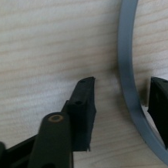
**Question:** Can you tell how far the spot at pixel (136, 141) is from the camera?
[a] 0.190 m [b] 0.116 m
**Answer:** [b] 0.116 m

**Question:** Going by depth from the camera, is the spot at pixel (119, 87) the nearer one relative to the spot at pixel (163, 109)?
[a] Yes [b] No
**Answer:** [b] No

**Question:** What is the distance between the camera and the spot at pixel (95, 142)?
[a] 0.080 m [b] 0.118 m
**Answer:** [b] 0.118 m

**Question:** What is the Euclidean distance between the spot at pixel (136, 141) and the spot at pixel (116, 102)?
[a] 0.018 m [b] 0.033 m [c] 0.062 m [d] 0.115 m
**Answer:** [b] 0.033 m

**Question:** Range to the spot at pixel (116, 102)?
[a] 0.060 m [b] 0.109 m [c] 0.199 m [d] 0.362 m
**Answer:** [b] 0.109 m

**Question:** Looking at this photo, what's the depth of the spot at pixel (7, 64)?
[a] 0.153 m [b] 0.108 m [c] 0.076 m
**Answer:** [b] 0.108 m

**Question:** what is distance between the spot at pixel (95, 142) and the spot at pixel (7, 64)
[a] 0.148 m [b] 0.546 m [c] 0.077 m [d] 0.284 m
**Answer:** [c] 0.077 m

**Question:** i need the depth for the spot at pixel (93, 55)
[a] 0.102 m [b] 0.149 m
**Answer:** [a] 0.102 m

